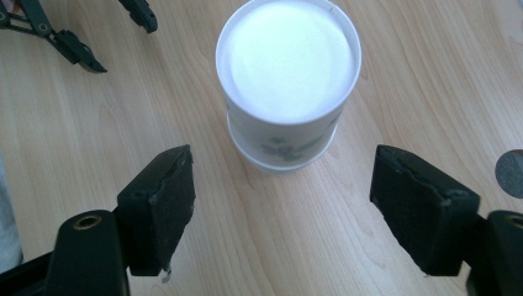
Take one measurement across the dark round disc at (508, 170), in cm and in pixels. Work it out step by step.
Physical span ~ 4.3 cm
Endpoints: (508, 151), (508, 194)
Span in the image = 194 - 151 = 43 px
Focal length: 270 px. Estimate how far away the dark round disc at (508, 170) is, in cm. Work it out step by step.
Distance = focal length * physical span / span in the image = 270 * 4.3 / 43 = 27.0 cm
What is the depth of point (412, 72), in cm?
28.7
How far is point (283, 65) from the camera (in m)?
0.114
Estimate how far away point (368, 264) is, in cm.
26.4
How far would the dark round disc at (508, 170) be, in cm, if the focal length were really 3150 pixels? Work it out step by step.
Distance = focal length * physical span / span in the image = 3150 * 4.3 / 43 = 315.0 cm
